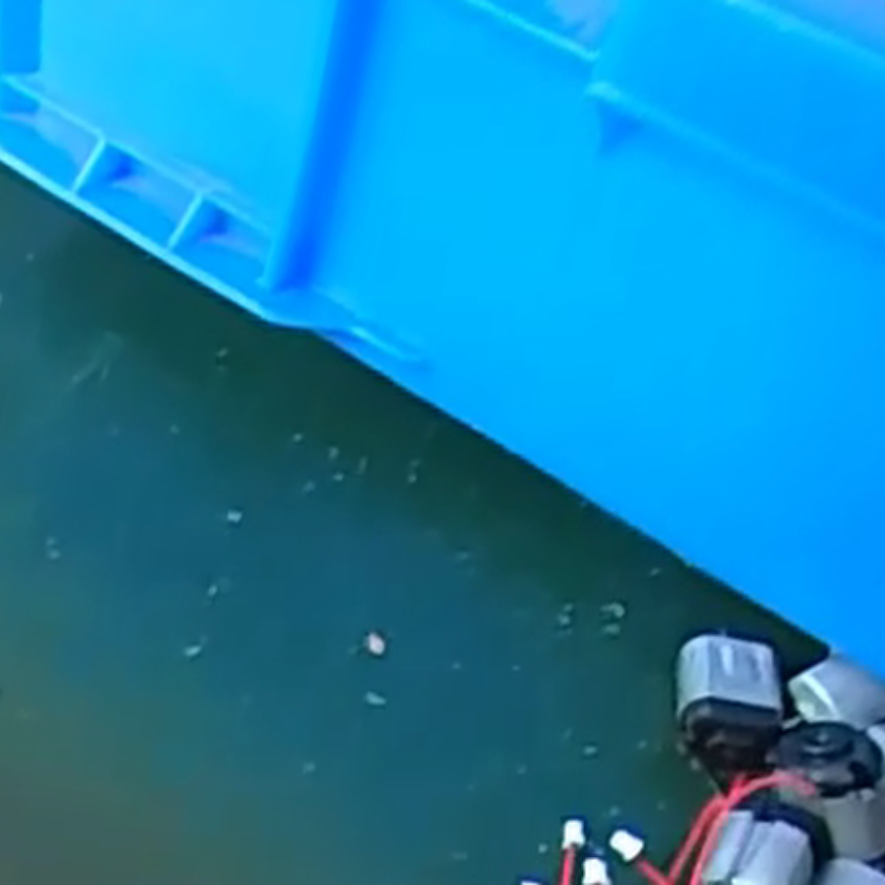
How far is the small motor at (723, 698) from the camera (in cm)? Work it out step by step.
Opposite edges: (726, 634), (726, 780)
Physical span ≈ 2.9 cm
Span in the image = 780 - 634 = 146 px
Focal length ≈ 1560 px
Depth = focal length * physical span / span in the image = 1560 * 2.9 / 146 = 31.0 cm
